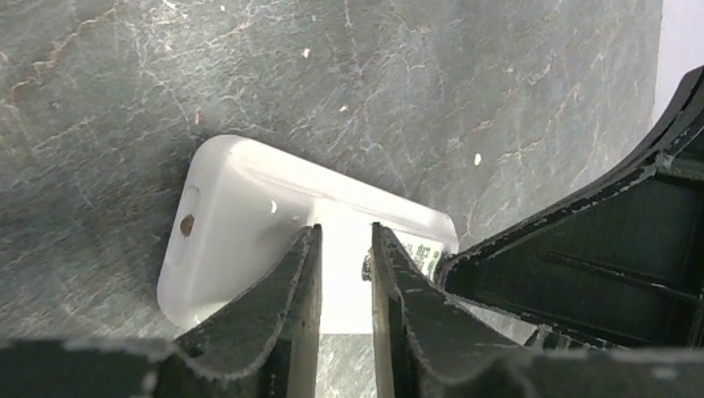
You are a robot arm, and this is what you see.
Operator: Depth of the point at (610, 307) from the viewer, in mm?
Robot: 185mm
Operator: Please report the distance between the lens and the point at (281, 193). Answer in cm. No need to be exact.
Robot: 15cm
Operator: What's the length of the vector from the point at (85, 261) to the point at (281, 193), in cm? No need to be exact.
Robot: 5cm
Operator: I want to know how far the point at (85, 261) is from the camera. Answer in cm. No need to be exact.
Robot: 13cm
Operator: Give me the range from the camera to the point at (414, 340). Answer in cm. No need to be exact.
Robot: 8cm
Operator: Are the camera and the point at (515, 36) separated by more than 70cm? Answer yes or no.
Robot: no
